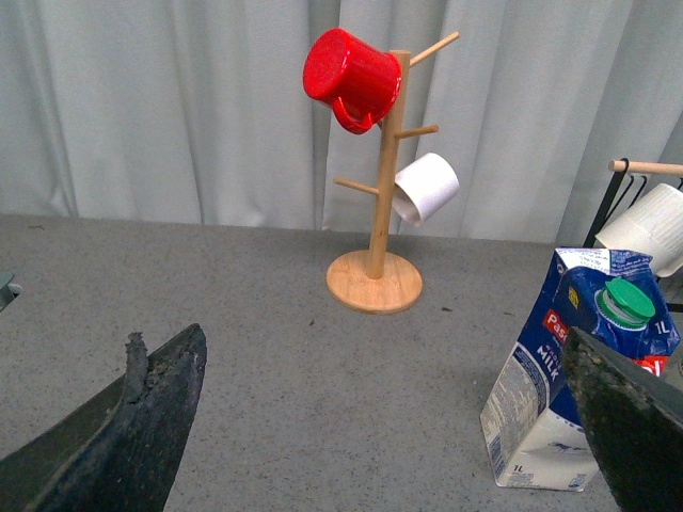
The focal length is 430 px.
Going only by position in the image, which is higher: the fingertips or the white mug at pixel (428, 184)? The white mug at pixel (428, 184) is higher in the image.
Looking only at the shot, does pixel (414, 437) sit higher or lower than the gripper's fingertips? In the shot, pixel (414, 437) appears lower than the gripper's fingertips.
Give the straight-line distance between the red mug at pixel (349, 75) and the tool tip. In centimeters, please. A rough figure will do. Straight-line range from the fingertips to the red mug at pixel (349, 75): 32 centimeters.
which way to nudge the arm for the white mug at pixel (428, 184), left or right To grasp the white mug at pixel (428, 184), the jaws have to slide right.
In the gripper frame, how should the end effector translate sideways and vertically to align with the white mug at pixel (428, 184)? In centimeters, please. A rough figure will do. The sideways and vertical offset from the gripper's axis to the white mug at pixel (428, 184) is 9 centimeters to the right and 10 centimeters down.
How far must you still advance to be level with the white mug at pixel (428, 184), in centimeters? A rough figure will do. Ignoring sideways offset, the white mug at pixel (428, 184) is ahead of the fingertips along the gripper's axis by 39 centimeters.
